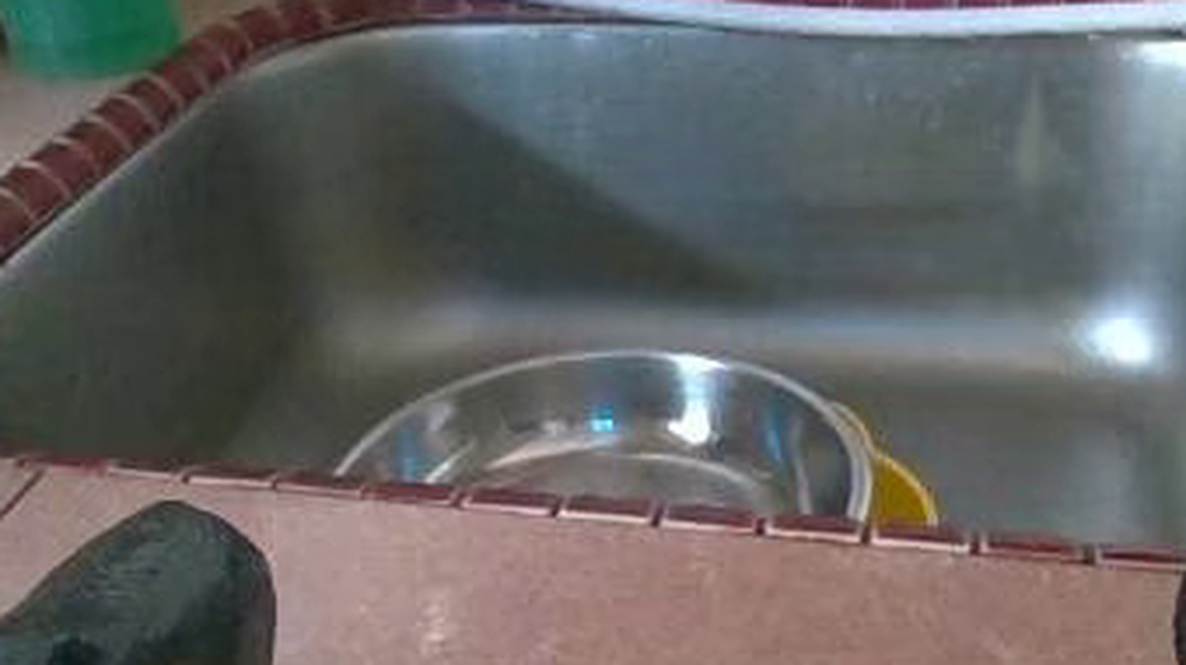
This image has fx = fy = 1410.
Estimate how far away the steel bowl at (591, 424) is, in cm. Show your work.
Actual span ≈ 15.7 cm
Edges: (403, 406), (873, 453)
Span in pixels = √((873 - 403)² + (453 - 406)²) = 472 px
Distance = focal length × actual span / span in pixels = 1410 × 15.7 / 472 = 46.9 cm
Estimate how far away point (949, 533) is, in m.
0.261
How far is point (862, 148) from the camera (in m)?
0.559
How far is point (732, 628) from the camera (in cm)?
24.3
